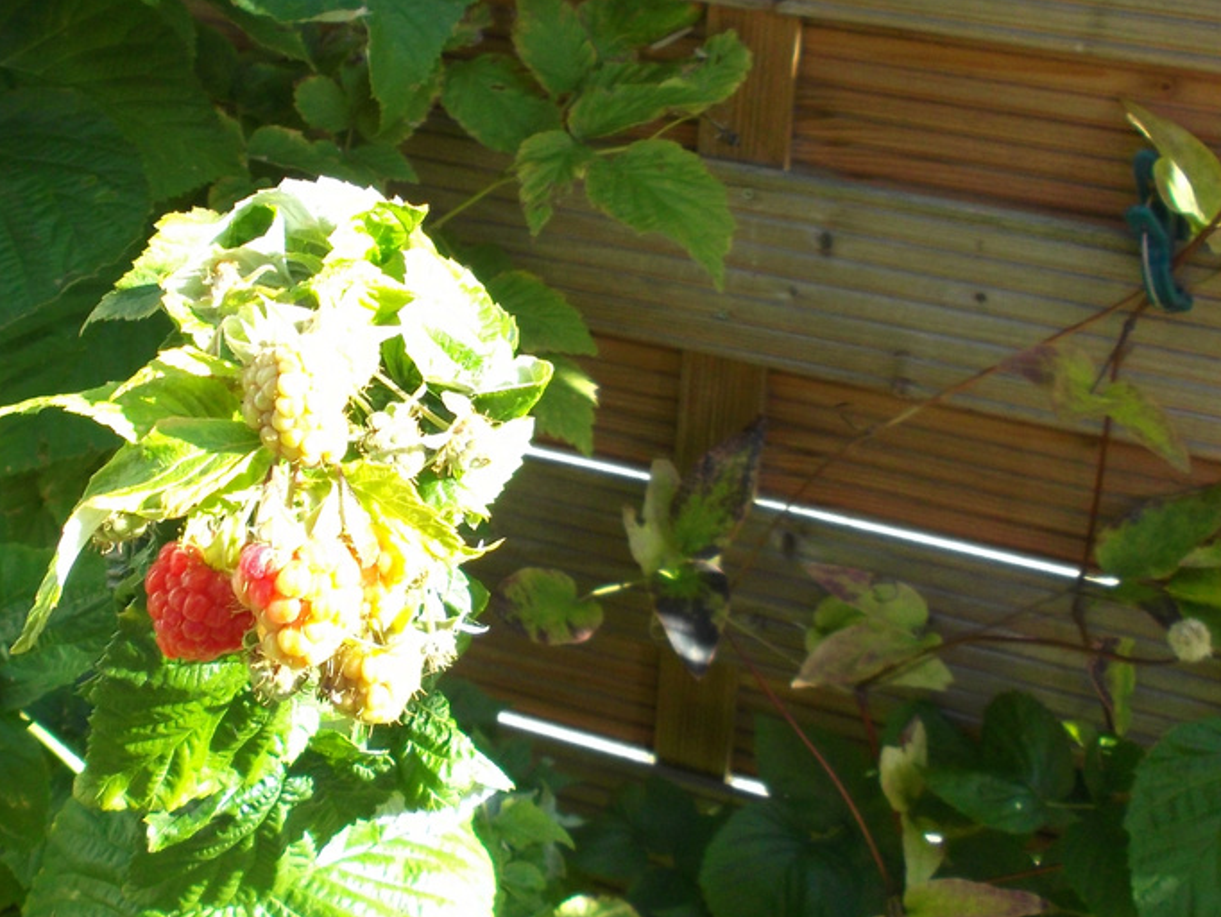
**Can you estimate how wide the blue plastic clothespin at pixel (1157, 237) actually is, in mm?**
15 mm.

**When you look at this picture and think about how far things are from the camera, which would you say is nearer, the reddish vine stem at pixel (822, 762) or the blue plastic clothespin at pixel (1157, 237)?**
The blue plastic clothespin.

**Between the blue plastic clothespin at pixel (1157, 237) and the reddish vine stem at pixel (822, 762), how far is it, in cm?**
22.6 cm.

